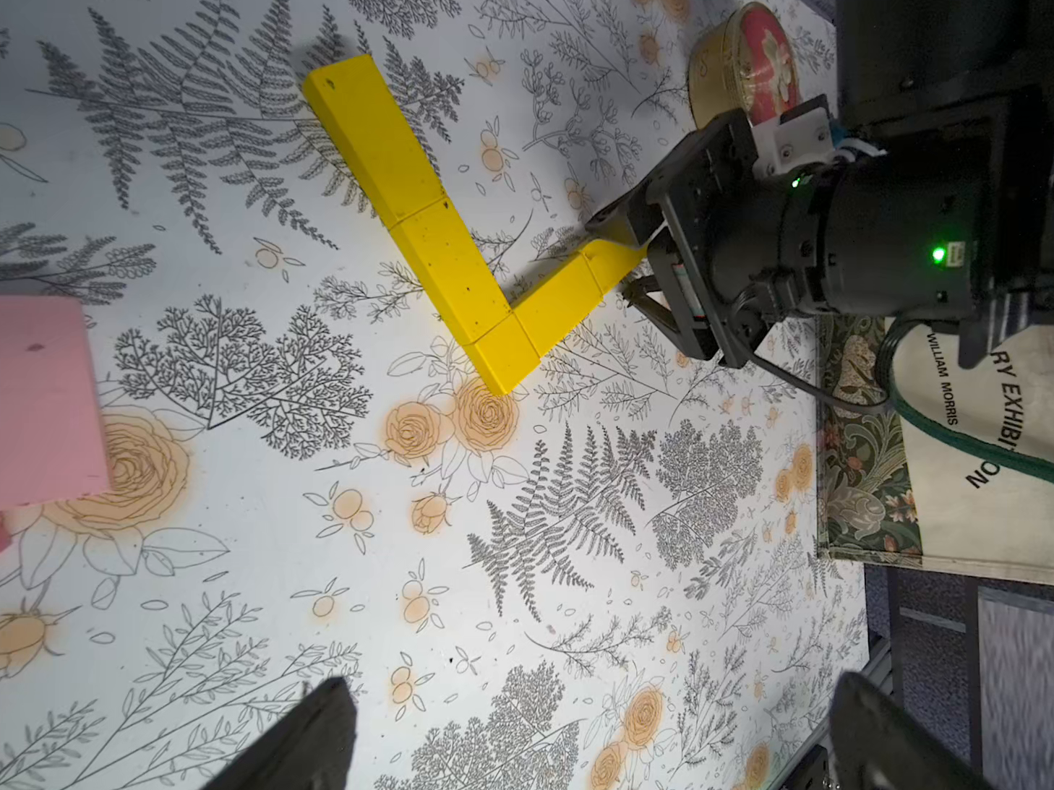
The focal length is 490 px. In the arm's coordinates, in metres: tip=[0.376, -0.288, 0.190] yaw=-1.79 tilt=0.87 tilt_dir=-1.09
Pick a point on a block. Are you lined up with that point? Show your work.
Block: at (17, 361)
Where the gripper would land if it went straight down: (340, 556)
Offset right in the image ≈ -0.096 m
Offset up in the image ≈ 0.071 m
Image right, in the arm's axes = (cos(yaw), sin(yaw)) = (cos(-1.79), sin(-1.79)) = (-0.217, -0.976)
Image up, in the arm's axes = (-sin(yaw), cos(yaw)) = (0.976, -0.217)
Move = offset right * image right + offset up * image up = -0.096 * (-0.217, -0.976) + 0.071 * (0.976, -0.217) = (0.090, 0.078) m
Goal = tip + move = (0.376, -0.288) + (0.090, 0.078) = (0.466, -0.210) m
Distance to move = sqrt(0.090^2 + 0.078^2) = 0.119 m
Lined up (within 0.02 m)? 0.119 >= 0.02, so no
